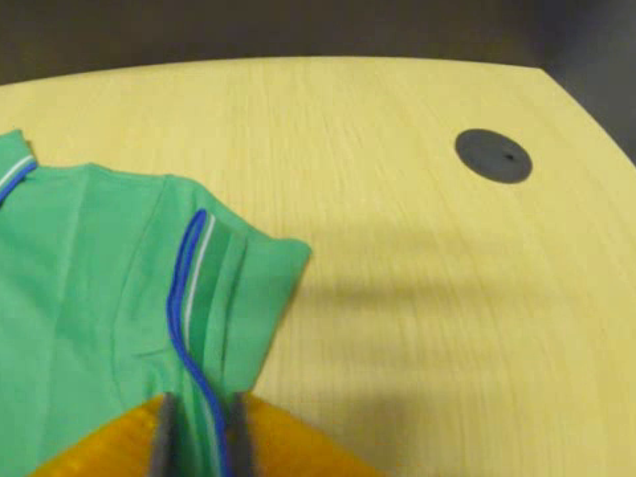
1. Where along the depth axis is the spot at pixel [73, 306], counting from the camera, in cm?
16.0
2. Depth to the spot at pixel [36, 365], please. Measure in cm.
13.9
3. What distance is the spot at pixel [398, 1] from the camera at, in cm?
27.3
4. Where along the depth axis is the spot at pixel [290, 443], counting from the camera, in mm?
109
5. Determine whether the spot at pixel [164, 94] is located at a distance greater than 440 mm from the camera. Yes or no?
No
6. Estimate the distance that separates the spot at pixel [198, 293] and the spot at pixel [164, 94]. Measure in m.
0.183
